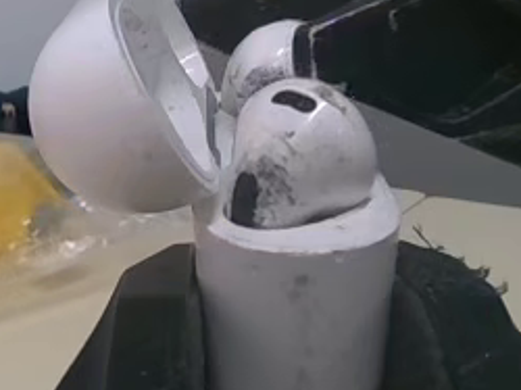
| estimated width of the earbud at (305, 151) | 1.3 cm |
| lens-to-earbud at (305, 151) distance | 7.2 cm |
